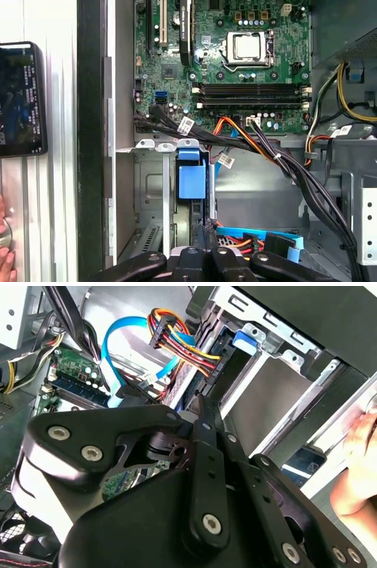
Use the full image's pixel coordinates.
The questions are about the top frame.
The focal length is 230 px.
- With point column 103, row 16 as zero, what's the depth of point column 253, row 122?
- Roughly 4.8 inches.
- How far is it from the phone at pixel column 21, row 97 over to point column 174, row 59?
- Roughly 9.0 inches.
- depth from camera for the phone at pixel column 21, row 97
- Roughly 13.2 inches.
